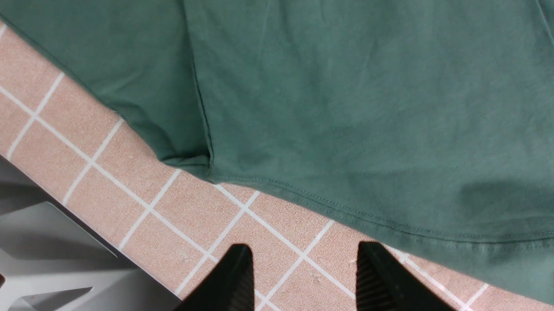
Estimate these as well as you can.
the spot at (374, 214) distance to camera (metres): 0.256
the stitched hem at pixel (354, 212) range from camera (metres): 0.258
the spot at (275, 265) depth value (metres): 0.271
